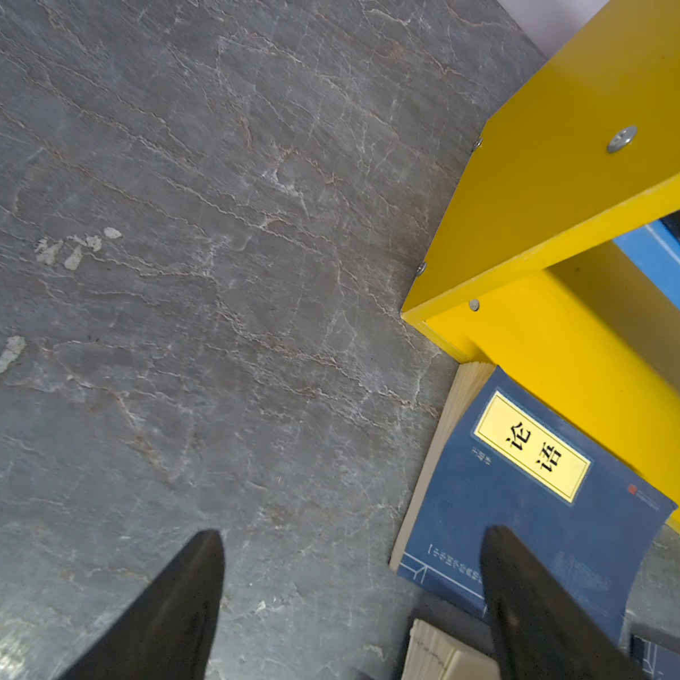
Prompt: For a person standing where the camera is and facing the same way, which hand, left or right, is farther from the navy book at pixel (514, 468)?
Response: left

Prompt: Which way should the camera pan to bring the navy book to the centre of the view, right or left?
Response: right

